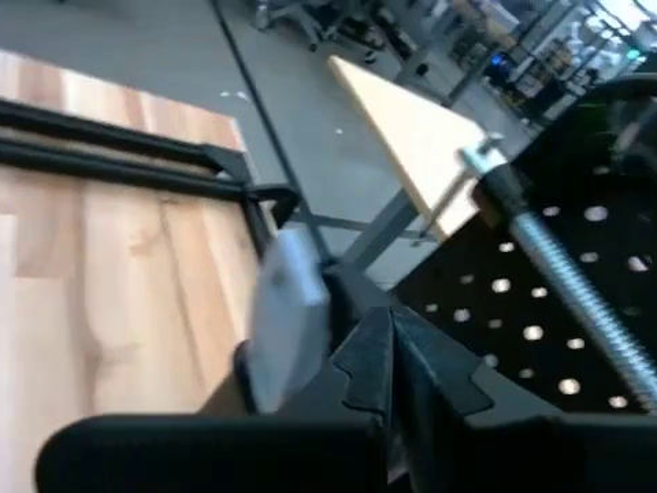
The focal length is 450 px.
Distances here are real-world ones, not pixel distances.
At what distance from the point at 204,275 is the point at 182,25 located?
8.760 ft

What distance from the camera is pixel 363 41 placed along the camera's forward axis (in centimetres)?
390.4

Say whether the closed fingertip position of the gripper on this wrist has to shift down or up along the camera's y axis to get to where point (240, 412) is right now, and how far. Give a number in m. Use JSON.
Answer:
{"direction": "down", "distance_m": 0.054}

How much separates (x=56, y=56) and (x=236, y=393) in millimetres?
2115

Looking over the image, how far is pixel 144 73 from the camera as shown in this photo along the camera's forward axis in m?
2.102

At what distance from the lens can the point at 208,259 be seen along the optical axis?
1.555 ft

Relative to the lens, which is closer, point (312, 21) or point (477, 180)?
point (477, 180)

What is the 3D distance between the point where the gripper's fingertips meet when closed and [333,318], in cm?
2.8

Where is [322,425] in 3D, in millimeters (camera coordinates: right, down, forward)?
(0, 14, 34)

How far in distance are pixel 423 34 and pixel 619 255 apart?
338.9cm

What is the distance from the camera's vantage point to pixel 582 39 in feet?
12.794

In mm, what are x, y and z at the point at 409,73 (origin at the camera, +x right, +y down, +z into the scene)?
(583, -1234, 3133)

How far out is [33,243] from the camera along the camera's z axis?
380 mm

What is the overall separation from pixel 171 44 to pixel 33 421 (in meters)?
2.532

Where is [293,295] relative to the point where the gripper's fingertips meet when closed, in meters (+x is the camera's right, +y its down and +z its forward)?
(-0.026, -0.004, 0.030)

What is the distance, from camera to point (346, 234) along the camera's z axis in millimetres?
2151

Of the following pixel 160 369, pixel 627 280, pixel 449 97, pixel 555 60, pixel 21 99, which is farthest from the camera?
pixel 555 60

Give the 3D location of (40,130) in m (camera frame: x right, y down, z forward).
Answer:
(-0.283, -0.114, 0.445)

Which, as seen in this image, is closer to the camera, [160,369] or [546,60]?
[160,369]

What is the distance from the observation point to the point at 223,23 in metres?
2.962

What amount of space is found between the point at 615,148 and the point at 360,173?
2.549 meters

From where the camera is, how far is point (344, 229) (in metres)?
2.164

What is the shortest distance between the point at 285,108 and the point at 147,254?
94.34 inches

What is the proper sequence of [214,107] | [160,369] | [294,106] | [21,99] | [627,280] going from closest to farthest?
[627,280]
[160,369]
[21,99]
[214,107]
[294,106]

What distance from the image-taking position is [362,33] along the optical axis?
385.4 centimetres

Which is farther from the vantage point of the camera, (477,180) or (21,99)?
(21,99)

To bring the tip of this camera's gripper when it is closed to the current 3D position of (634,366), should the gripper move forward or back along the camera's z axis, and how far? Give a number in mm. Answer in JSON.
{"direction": "forward", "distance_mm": 34}
